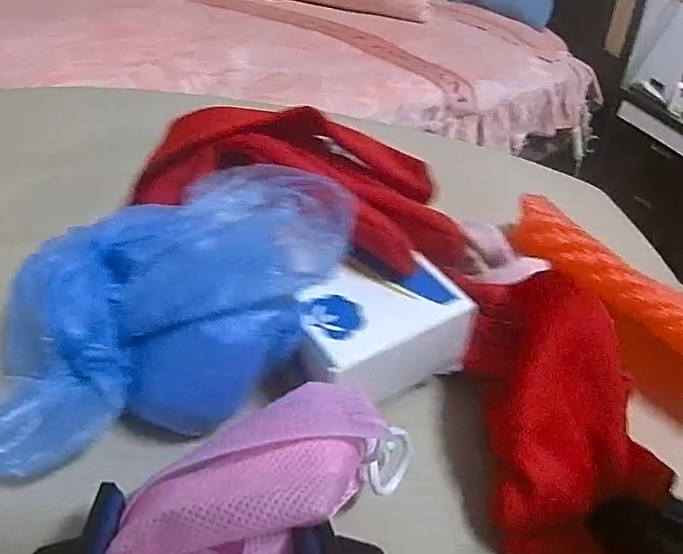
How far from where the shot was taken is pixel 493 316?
0.186 m

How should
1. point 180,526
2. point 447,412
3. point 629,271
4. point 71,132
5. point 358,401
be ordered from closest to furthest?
point 180,526 → point 358,401 → point 447,412 → point 629,271 → point 71,132

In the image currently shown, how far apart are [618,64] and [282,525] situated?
218.6 centimetres

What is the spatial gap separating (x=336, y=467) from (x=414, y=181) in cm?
13.0

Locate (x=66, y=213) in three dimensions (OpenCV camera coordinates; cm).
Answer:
(-12.7, -3.4, 23.5)

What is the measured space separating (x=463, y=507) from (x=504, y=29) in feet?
5.876

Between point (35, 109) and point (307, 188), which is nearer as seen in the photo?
point (307, 188)

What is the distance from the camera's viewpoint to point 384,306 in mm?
167

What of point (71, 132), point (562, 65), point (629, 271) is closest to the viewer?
point (629, 271)

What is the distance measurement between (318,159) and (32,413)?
129mm

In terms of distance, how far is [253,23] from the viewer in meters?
0.907

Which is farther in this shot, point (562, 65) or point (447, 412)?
point (562, 65)

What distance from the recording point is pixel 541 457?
148mm

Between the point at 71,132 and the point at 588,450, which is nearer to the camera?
the point at 588,450

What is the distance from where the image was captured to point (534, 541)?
142mm

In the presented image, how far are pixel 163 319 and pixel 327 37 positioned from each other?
2.898ft

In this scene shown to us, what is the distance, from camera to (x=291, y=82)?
0.650 metres

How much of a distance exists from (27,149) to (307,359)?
237 millimetres

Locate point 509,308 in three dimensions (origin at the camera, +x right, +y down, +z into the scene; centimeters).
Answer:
(5.9, 0.9, 18.6)

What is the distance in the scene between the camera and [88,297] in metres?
0.144

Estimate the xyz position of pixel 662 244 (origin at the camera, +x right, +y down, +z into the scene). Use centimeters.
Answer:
(111.2, -15.5, 165.3)

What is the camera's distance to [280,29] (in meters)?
0.898

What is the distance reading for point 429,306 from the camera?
6.68 inches
